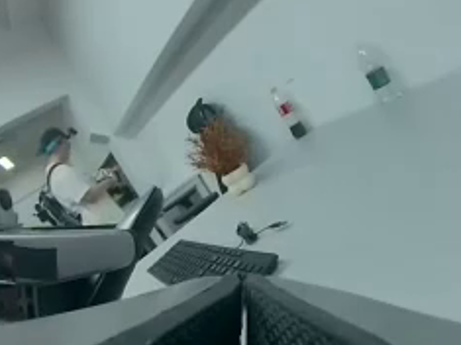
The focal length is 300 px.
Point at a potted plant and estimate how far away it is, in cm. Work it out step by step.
Pixel: (218, 149)
Endpoints: (211, 172), (245, 137)
Size in the image = √((245 - 211)² + (172 - 137)²) = 49 px
Physical size ≈ 15.8 cm
Depth = focal length × physical size / size in the image = 300 × 15.8 / 49 = 96.7 cm
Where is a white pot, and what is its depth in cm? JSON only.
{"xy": [240, 181], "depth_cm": 95.8}
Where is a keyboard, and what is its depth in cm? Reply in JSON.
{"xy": [189, 261], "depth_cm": 61.5}
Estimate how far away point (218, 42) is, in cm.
141.4
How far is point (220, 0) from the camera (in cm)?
126.3
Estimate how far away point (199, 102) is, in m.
1.621
